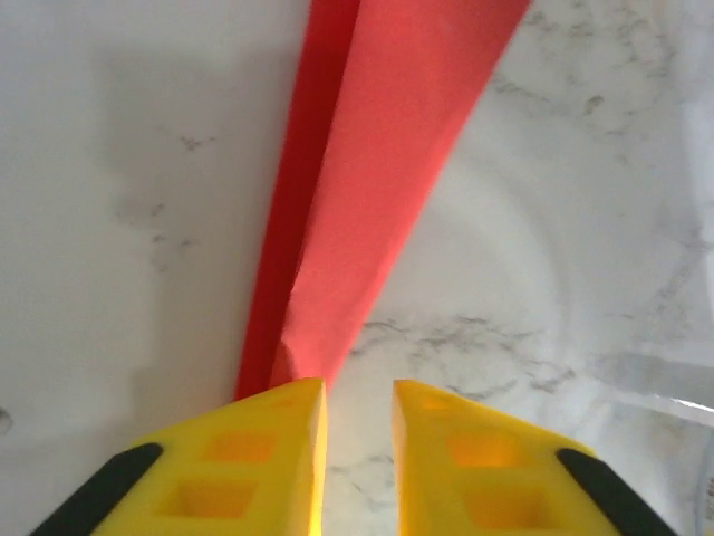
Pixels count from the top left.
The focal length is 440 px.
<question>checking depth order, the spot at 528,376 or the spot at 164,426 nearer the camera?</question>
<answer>Going with the spot at 164,426.</answer>
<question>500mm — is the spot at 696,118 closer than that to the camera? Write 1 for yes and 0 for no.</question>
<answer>1</answer>
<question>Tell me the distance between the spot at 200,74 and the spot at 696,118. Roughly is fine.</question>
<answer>Roughly 266mm in a straight line.</answer>
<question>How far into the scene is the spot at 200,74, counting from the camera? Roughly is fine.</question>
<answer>It's roughly 84mm from the lens.</answer>
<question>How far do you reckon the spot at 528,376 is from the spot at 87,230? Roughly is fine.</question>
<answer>Roughly 141mm.</answer>
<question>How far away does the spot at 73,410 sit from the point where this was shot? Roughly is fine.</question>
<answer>Estimated at 75mm.</answer>
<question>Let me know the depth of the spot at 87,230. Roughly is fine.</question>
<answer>74mm or so.</answer>
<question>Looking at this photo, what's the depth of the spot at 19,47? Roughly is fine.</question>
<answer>The depth is 68mm.</answer>
